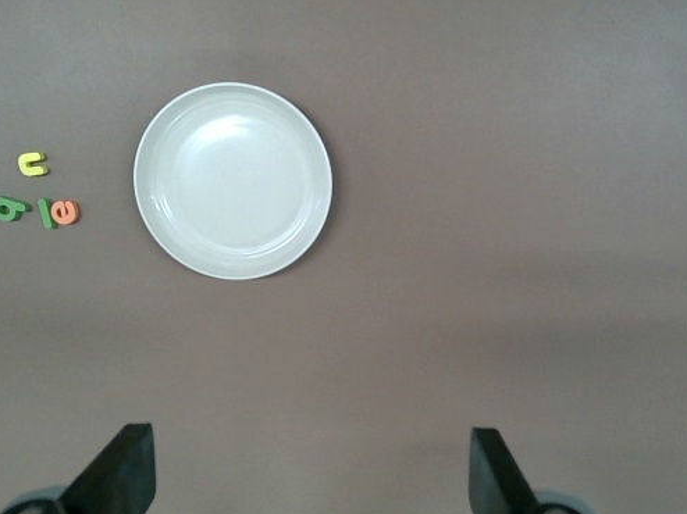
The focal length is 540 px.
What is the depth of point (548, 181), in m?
0.564
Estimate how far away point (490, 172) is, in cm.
56.3
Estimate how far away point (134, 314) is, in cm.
59.3
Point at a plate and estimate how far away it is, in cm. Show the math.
Location: (232, 182)
Endpoints: (134, 180), (331, 180)
Size in the image = 331 - 134 = 197 px
Real size ~ 19.9 cm
Distance from the camera = focal length * real size / size in the image = 540 * 19.9 / 197 = 54.5 cm
